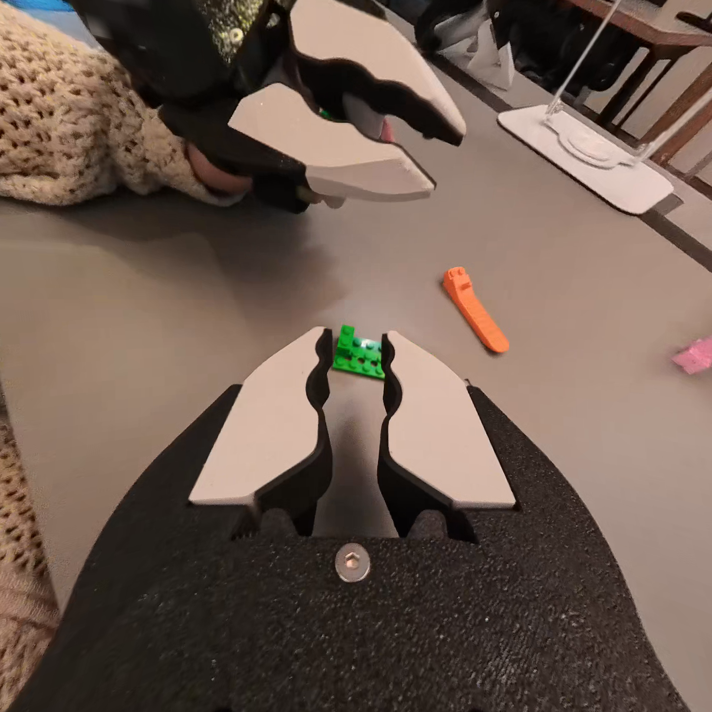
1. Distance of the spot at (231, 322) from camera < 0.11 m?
no
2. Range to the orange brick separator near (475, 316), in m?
The camera is 0.213 m from the orange brick separator near (475, 316).
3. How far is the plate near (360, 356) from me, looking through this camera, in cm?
The plate near (360, 356) sits about 18.1 cm away.
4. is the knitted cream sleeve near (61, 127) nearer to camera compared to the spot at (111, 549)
no
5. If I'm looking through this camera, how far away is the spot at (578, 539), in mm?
Depth: 56 mm.
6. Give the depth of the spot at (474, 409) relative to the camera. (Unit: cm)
It's 8.5 cm away.
